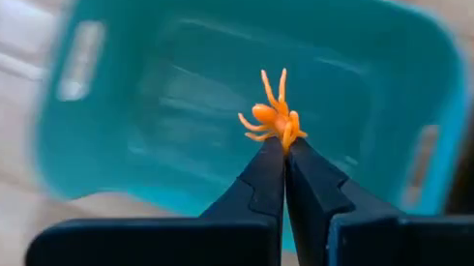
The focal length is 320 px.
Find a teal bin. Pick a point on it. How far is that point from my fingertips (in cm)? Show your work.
Where the fingertips would meet: at (287, 152), depth ≈ 10.9 cm
Teal bin: at (209, 14), depth ≈ 23.1 cm
Forward = object depth − fingertip depth = 23.1 − 10.9 = 12.2 cm
Right of the fingertips ≈ -4.5 cm
Down from the fingertips ≈ -8.0 cm
Total distance = √(forward² + right² + down²) = √(12.2² + (-4.5)² + (-8.0)²) = 15.3 cm
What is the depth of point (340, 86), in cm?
22.7
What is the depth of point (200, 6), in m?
0.23
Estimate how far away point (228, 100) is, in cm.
23.2
